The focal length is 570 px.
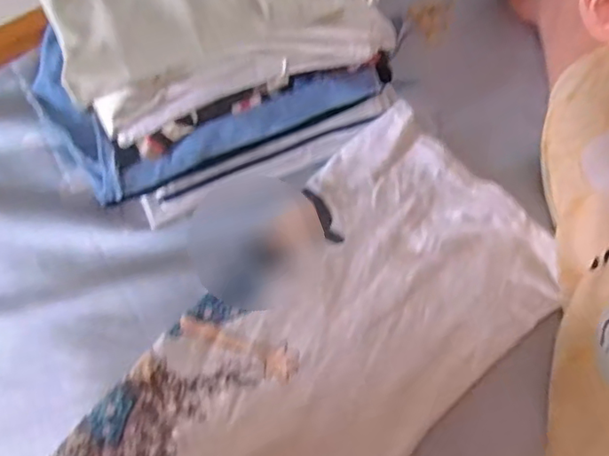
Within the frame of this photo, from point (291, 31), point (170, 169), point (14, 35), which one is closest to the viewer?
point (291, 31)

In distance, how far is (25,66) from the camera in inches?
22.87

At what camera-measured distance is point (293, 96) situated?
484 millimetres

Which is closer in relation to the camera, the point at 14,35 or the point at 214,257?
the point at 214,257

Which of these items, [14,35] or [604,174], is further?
[14,35]

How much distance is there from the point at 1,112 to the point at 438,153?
43.0cm

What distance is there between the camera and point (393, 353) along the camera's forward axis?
50.2cm

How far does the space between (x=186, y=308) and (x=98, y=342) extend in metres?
0.079

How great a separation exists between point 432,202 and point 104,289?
12.32 inches

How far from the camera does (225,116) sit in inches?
18.56

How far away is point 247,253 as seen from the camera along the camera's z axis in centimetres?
52.9

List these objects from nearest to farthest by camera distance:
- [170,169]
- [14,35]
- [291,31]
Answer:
[291,31]
[170,169]
[14,35]

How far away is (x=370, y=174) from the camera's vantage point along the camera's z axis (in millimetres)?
550

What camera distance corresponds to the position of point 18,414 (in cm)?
49.9

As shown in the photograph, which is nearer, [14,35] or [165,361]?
[165,361]

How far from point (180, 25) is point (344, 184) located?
0.703ft

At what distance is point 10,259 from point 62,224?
53 mm

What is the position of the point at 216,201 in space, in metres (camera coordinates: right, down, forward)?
(-0.078, -0.024, 0.509)

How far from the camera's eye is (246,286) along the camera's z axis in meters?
0.533

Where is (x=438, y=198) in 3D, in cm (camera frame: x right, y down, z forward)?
(13.0, -2.9, 54.8)

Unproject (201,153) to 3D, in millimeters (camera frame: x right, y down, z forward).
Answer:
(-86, -63, 482)

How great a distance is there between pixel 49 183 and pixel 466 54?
45.3 centimetres

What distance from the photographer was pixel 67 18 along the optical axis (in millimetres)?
438
